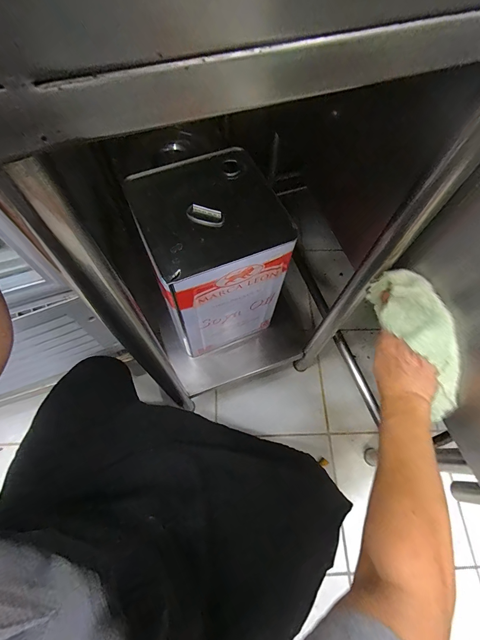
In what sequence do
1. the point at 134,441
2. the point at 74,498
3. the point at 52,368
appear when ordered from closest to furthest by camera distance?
the point at 74,498 → the point at 134,441 → the point at 52,368

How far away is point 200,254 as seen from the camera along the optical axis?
1.689ft

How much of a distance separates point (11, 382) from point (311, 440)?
699 millimetres

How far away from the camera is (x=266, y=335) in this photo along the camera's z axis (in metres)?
0.83

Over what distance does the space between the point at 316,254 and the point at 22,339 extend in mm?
924

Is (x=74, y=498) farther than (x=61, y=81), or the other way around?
(x=74, y=498)

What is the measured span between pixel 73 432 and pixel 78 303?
9.84 inches

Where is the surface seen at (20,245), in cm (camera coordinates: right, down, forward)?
(-25.6, -8.7, 36.7)

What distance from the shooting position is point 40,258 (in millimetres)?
394

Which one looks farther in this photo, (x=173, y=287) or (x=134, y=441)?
(x=134, y=441)

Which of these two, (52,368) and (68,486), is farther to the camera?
(52,368)

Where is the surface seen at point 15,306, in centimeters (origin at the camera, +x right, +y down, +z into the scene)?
(-32.8, -1.9, 45.9)

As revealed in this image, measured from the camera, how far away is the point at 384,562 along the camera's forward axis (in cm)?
27.9

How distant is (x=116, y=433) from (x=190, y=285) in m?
0.30

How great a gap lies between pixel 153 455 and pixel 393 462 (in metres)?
0.36

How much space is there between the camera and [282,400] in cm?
88.7

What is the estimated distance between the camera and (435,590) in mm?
260

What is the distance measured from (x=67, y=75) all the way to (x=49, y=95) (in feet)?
0.04

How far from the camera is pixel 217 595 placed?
396 millimetres

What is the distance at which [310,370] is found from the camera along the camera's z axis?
2.930ft

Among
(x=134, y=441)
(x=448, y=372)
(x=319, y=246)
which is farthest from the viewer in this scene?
(x=319, y=246)

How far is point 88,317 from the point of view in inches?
21.73

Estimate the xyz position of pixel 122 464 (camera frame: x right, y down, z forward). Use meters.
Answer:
(-0.189, 0.232, 0.504)
